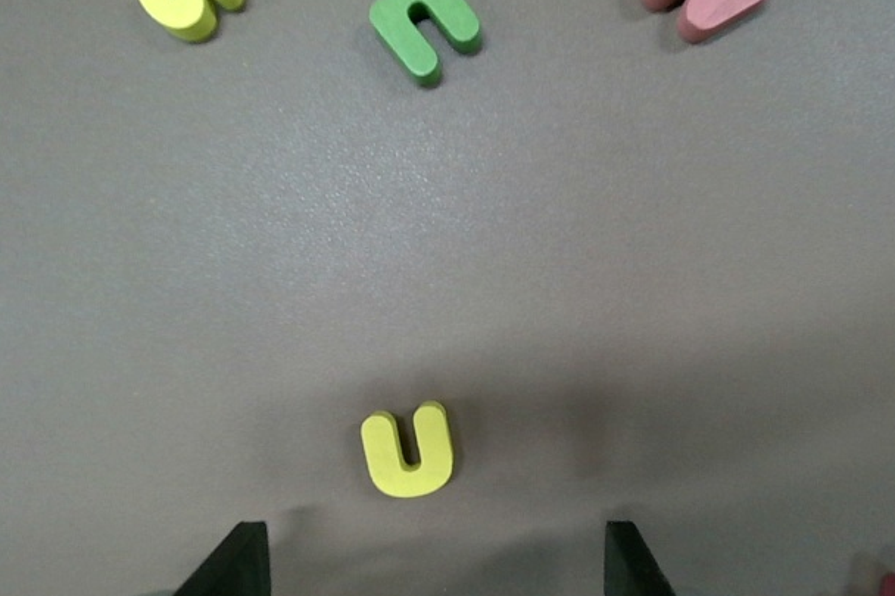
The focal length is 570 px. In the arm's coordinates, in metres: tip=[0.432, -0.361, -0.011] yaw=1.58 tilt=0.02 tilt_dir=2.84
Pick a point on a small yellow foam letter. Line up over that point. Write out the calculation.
Small yellow foam letter: at (402, 480)
Going straight down, the gripper lands at: (438, 534)
Error right in the image ≈ -0.009 m
Error up in the image ≈ 0.019 m
Image right, in the arm's axes = (cos(yaw), sin(yaw)) = (cos(1.58), sin(1.58)) = (-0.009, 1.000)
Image up, in the arm's axes = (-sin(yaw), cos(yaw)) = (-1.000, -0.009)
Move = error right × image right + error up × image up = -0.009 × (-0.009, 1.000) + 0.019 × (-1.000, -0.009) = (-0.019, -0.009) m
Target = tip + move = (0.432, -0.361) + (-0.019, -0.009) = (0.413, -0.370) m
Distance to move = √((-0.019)² + (-0.009)²) = 0.021 m
Already lined up (within 0.02 m)? 0.021 ≥ 0.02, so no
